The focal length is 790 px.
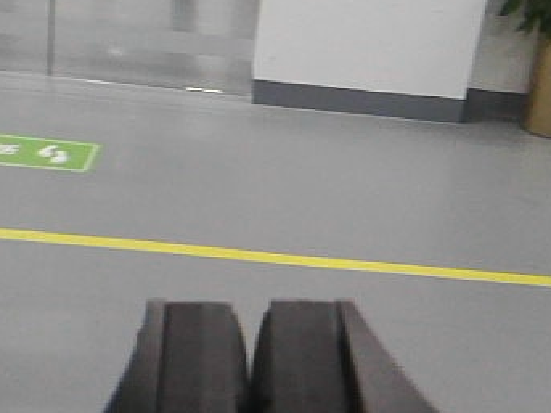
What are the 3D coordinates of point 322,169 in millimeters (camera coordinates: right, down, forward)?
(170, -134, 2865)

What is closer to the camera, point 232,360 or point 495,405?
point 232,360

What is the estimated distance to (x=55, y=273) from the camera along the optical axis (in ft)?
6.508

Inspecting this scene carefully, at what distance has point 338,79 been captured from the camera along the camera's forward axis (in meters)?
3.516

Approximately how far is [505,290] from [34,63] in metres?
2.282

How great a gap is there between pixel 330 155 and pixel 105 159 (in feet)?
2.790

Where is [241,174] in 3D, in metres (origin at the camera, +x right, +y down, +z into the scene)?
(-0.113, -0.110, 2.726)

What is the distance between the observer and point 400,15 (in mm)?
3424

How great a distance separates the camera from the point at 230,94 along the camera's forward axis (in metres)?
3.559

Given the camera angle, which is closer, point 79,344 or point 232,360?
point 232,360

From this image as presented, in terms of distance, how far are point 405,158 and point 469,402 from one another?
148.2cm

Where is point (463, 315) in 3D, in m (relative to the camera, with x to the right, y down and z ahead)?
(0.471, 0.271, 2.042)

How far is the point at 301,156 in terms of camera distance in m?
2.959

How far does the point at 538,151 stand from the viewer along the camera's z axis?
3.347m

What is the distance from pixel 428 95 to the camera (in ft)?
11.706

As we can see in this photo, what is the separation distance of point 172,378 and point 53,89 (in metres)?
3.416

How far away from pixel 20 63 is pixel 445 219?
2.011 m

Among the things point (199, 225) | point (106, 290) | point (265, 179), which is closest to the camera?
point (106, 290)

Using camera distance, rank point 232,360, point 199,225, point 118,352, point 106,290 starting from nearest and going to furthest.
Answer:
point 232,360 < point 118,352 < point 106,290 < point 199,225

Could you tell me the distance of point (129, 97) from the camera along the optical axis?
3385mm

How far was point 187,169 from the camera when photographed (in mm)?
2712

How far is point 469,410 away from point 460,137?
1897mm

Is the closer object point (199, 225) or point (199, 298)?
point (199, 298)
